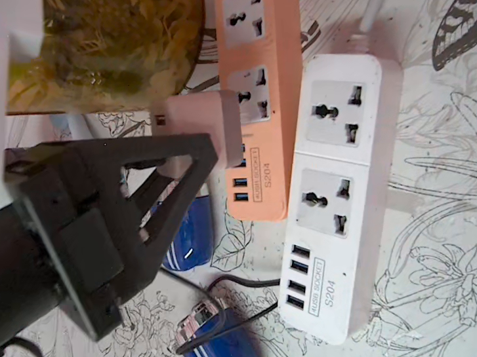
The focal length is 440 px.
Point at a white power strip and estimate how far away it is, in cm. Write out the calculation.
Location: (350, 85)
Edge pixels: (318, 337), (356, 53)
Size in the image = sqrt((356 - 318)^2 + (337 - 53)^2) = 287 px
Actual size: about 15.8 cm
Distance from the camera = focal length * actual size / size in the image = 440 * 15.8 / 287 = 24.2 cm
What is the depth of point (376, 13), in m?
0.261
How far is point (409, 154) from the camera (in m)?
0.258
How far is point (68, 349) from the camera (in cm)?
53.8
